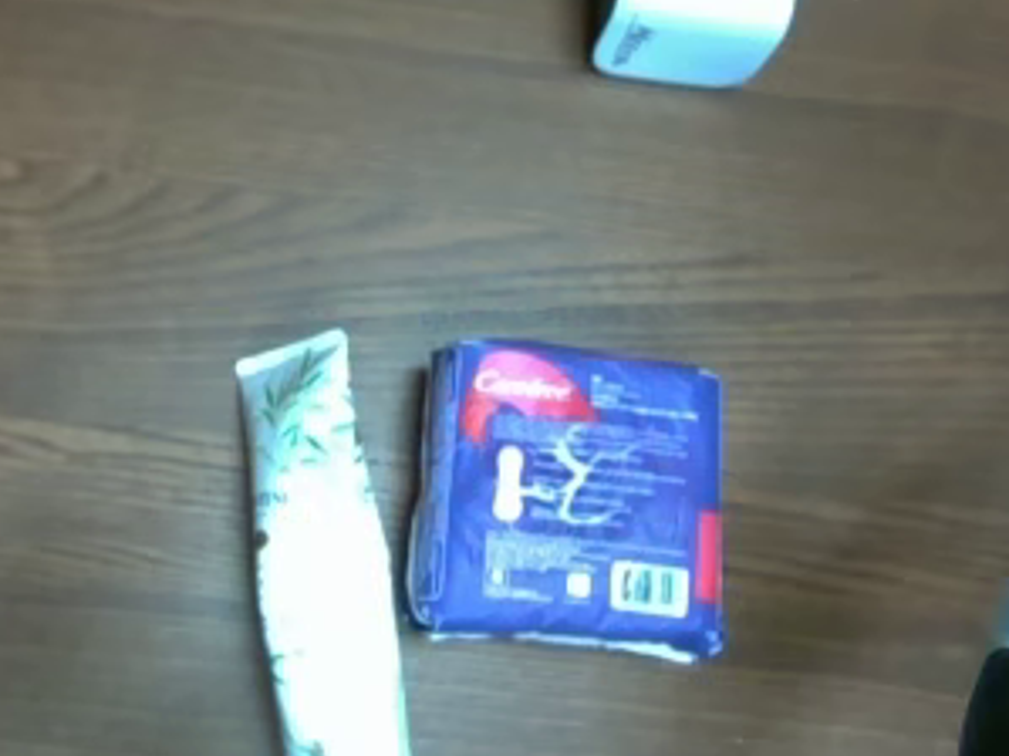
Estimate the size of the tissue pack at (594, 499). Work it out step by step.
Real size: about 12.7 cm
Edge pixels: (423, 483), (719, 512)
Apparent size = sqrt((719 - 423)^2 + (512 - 483)^2) = 297 px
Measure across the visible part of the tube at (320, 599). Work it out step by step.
Real size: about 5.3 cm
Edge pixels: (262, 606), (390, 592)
Apparent size = sqrt((390 - 262)^2 + (606 - 592)^2) = 129 px
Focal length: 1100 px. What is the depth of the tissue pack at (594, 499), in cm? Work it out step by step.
Depth = focal length * real size / apparent size = 1100 * 12.7 / 297 = 47.0 cm
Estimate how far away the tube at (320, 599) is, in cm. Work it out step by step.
Depth = focal length * real size / apparent size = 1100 * 5.3 / 129 = 45.2 cm
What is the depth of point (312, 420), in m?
0.455
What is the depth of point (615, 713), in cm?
49.8
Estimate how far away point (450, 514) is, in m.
0.462
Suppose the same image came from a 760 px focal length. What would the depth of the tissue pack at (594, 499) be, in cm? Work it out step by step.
Depth = focal length * real size / apparent size = 760 * 12.7 / 297 = 32.5 cm
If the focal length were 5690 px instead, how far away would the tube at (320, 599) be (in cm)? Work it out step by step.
Depth = focal length * real size / apparent size = 5690 * 5.3 / 129 = 233.8 cm
